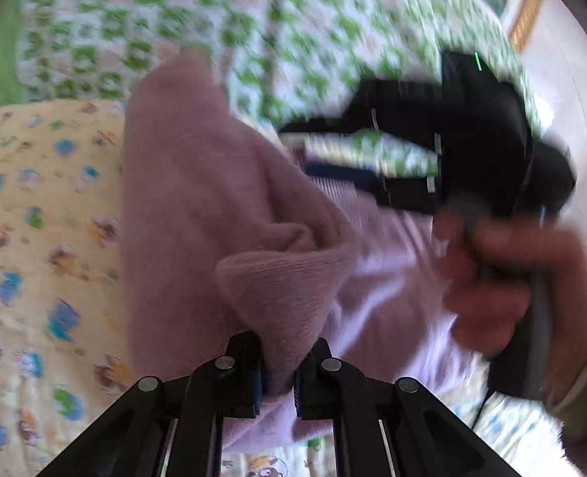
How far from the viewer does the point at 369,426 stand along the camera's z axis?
48mm

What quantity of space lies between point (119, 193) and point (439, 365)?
0.343 metres

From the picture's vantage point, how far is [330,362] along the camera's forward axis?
76mm

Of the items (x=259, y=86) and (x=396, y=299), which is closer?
(x=396, y=299)

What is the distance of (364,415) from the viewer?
0.171ft

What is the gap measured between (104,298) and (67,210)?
0.096 meters

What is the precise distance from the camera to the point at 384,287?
222mm

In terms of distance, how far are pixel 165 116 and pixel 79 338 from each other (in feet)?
0.567

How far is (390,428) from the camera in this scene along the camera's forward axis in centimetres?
5.7

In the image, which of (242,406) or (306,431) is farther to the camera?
(306,431)

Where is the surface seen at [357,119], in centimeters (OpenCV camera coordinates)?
(3.2, -5.9, 11.2)

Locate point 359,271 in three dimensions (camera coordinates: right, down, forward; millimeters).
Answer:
(60, 30, 226)

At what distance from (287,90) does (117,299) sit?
11.99 inches

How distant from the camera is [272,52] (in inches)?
9.73

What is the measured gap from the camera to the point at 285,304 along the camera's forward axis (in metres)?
0.090

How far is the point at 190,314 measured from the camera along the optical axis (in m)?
0.113

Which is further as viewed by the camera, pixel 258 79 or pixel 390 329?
pixel 258 79
